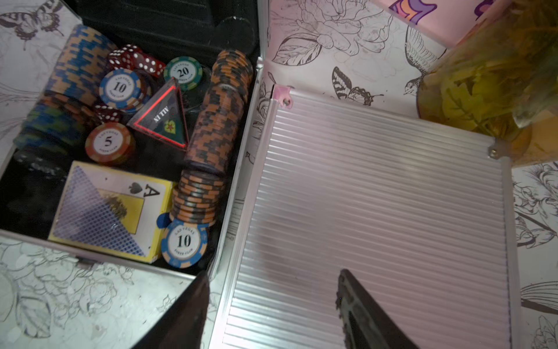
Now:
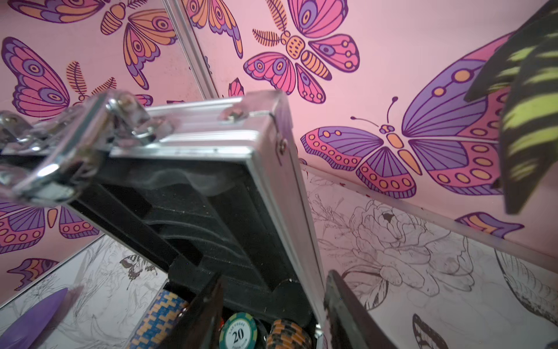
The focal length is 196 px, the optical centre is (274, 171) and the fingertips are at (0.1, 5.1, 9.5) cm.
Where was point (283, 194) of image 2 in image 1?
out of view
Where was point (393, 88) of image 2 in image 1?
out of view
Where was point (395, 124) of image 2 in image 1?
out of view
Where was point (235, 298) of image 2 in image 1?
[175, 34]
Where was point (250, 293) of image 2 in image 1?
[191, 29]
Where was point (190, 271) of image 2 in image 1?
[111, 8]
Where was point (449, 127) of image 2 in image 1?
out of view
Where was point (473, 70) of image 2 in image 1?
out of view
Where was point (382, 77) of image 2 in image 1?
out of view
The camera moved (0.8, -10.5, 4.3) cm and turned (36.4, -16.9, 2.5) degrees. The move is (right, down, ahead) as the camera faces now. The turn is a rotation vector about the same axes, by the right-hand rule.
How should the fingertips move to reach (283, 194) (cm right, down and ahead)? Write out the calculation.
Match in image 1: out of view, so can't triangulate
Depth ≈ 7.1 cm
Right of the camera = (x - centre x) * depth / focal length = (283 - 274) * 7.1 / 196 = 0.3 cm
Down from the camera = (y - centre y) * depth / focal length = (194 - 171) * 7.1 / 196 = 0.8 cm
From the fingertips = (right, down, depth) - fingertips = (0.3, 0.8, 7.1) - (0.1, 5.1, 9.5) = (0.2, -4.3, -2.4) cm
Would closing now pinch that exact spot? no
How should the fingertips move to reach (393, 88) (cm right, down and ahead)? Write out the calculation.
Match in image 1: out of view, so can't triangulate
Depth ≈ 25.1 cm
Right of the camera ≈ 15.3 cm
Down from the camera ≈ -9.9 cm
From the fingertips = (right, down, depth) - fingertips = (15.3, -9.9, 25.1) - (0.1, 5.1, 9.5) = (15.2, -15.0, 15.6) cm
Would closing now pinch that exact spot? no
